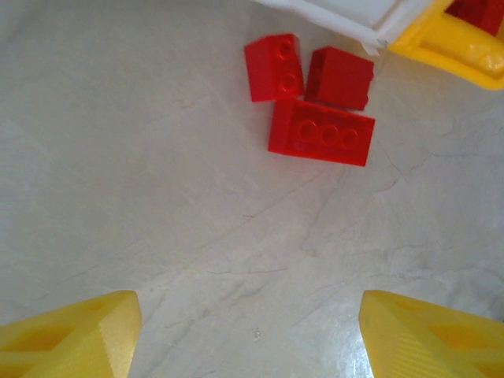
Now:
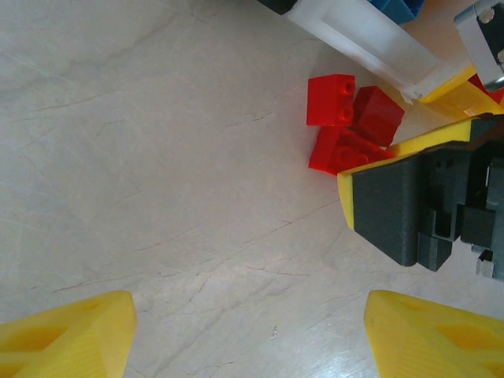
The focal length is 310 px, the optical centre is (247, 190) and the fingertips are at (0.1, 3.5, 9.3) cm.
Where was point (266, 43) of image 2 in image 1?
[179, 12]
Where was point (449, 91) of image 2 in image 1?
[422, 31]
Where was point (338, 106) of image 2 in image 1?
[277, 75]
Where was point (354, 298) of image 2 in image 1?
[347, 284]
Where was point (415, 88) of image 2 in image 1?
[376, 35]
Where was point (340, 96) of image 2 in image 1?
[277, 62]
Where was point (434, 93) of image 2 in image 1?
[404, 36]
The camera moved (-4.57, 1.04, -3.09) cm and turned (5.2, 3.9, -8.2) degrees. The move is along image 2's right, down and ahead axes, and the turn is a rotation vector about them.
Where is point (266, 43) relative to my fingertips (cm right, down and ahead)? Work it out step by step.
Same point in image 1: (179, 12)
Lens distortion: small
Without the rotation = (179, 12) rotated by (-5.2, -3.9, 8.2) degrees = (184, 36)
Parallax in x = 184 − 266 = -82 px
Pixels from centre = 184 − 247 = -63 px
Depth = (focal length × move right − pixels from centre × move ahead) ÷ parallax = (310 × (-4.57) − (-63) × (-3.09)) ÷ (-82) = (-1416.7 − 194.67) ÷ (-82) = -1611.37 ÷ (-82) = 19.7 cm
Right of the camera = (x − centre x) × depth ÷ focal length = (266 − 247) × 19.7 ÷ 310 = 1.2 cm
Down from the camera = (y − centre y) × depth ÷ focal length = (43 − 190) × 19.7 ÷ 310 = -9.3 cm
Offset = (right, down, depth) − fingertips = (1.2, -9.3, 19.7) − (0.1, 3.5, 9.3) = (1.1, -12.8, 10.4) cm
If I closed now, would that point be between the fingertips? no
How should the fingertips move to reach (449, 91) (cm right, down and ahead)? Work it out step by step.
Same point in image 1: (422, 31)
Lens distortion: small
Without the rotation = (422, 31) rotated by (-5.2, -3.9, 8.2) degrees = (407, 93)
Parallax in x = 407 − 449 = -42 px
Pixels from centre = 407 − 247 = 160 px
Depth = (focal length × move right − pixels from centre × move ahead) ÷ parallax = (310 × (-4.57) − 160 × (-3.09)) ÷ (-42) = (-1416.7 − (-494.4)) ÷ (-42) = -922.3 ÷ (-42) = 22.0 cm
Right of the camera ≈ 14.5 cm
Down from the camera ≈ -7.1 cm
Offset = (right, down, depth) − fingertips = (14.5, -7.1, 22.0) − (0.1, 3.5, 9.3) = (14.4, -10.6, 12.7) cm
If I closed now, would that point be between the fingertips? no
